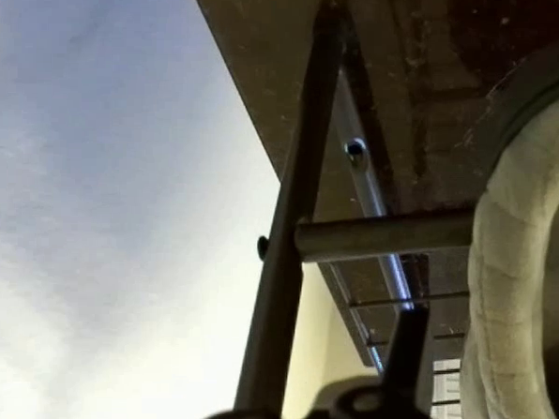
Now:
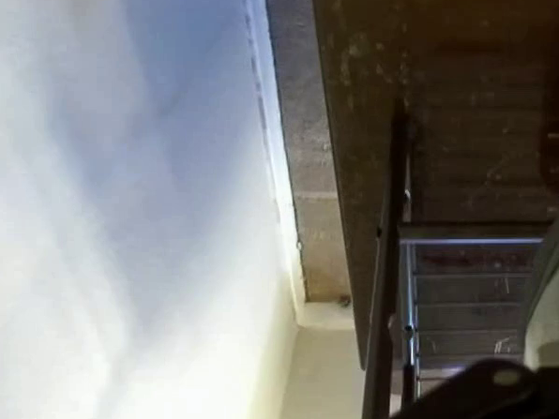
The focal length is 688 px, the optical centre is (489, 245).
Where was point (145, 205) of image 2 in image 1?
[65, 171]
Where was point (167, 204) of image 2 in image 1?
[105, 164]
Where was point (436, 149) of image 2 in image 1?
[397, 65]
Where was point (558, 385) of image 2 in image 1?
on the gripper
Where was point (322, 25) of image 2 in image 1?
out of view
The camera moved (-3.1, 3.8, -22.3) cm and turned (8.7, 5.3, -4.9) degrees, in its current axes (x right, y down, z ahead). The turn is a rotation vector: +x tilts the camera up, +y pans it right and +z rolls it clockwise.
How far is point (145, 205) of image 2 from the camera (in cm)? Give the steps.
Same point in image 1: (65, 171)
Lens distortion: small
With the camera's turn undone = (65, 171) rotated by (-8.7, -5.3, 4.9) degrees = (-20, 234)
Parallax in x = -20 − 145 = -165 px
Pixels from centre = -20 − 489 = -509 px
Depth = (focal length × move right − pixels from centre × move ahead) ÷ parallax = (688 × (-3.1) − (-509) × (-22.3)) ÷ (-165) = (-2132.8 − 11350.7) ÷ (-165) = -13483.5 ÷ (-165) = 81.7 cm
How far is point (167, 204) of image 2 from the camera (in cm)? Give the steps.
Same point in image 1: (105, 164)
Lens distortion: small
With the camera's turn undone = (105, 164) rotated by (-8.7, -5.3, 4.9) degrees = (26, 230)
Parallax in x = 26 − 167 = -141 px
Pixels from centre = 26 − 489 = -463 px
Depth = (focal length × move right − pixels from centre × move ahead) ÷ parallax = (688 × (-3.1) − (-463) × (-22.3)) ÷ (-141) = (-2132.8 − 10324.9) ÷ (-141) = -12457.7 ÷ (-141) = 88.4 cm
